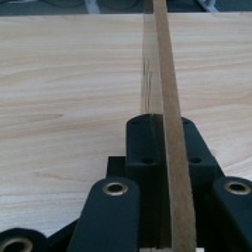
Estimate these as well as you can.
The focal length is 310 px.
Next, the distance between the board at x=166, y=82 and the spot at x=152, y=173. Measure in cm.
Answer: 2.7
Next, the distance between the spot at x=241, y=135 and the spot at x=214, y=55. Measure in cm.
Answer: 12.3
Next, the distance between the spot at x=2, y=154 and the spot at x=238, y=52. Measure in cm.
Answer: 28.4
